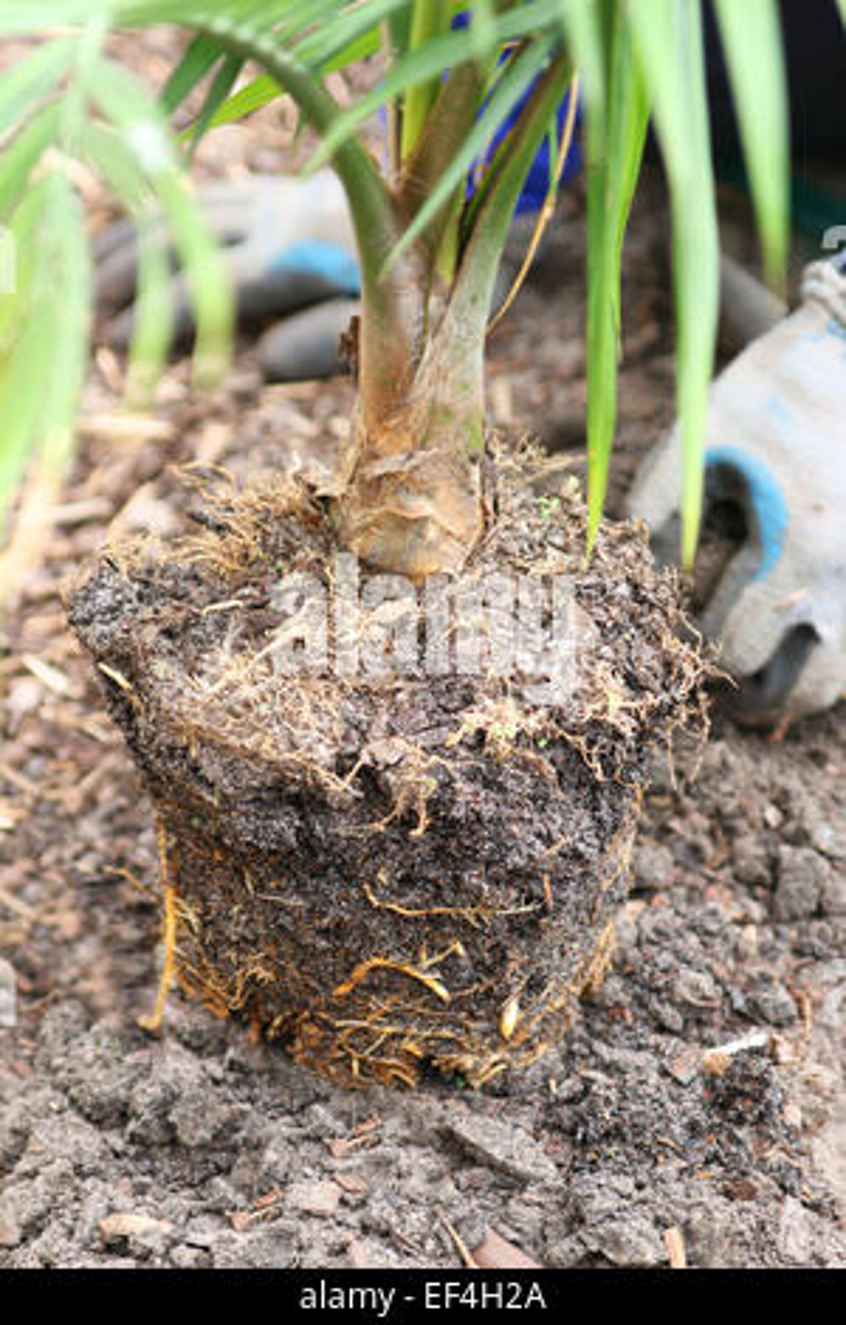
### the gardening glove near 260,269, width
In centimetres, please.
approximately 11.1 centimetres

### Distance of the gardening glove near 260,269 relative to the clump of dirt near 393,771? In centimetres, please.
approximately 37.4 centimetres

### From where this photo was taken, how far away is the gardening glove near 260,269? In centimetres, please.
approximately 87.0 centimetres

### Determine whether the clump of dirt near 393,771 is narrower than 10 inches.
yes

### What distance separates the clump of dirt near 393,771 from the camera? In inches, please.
approximately 22.0 inches

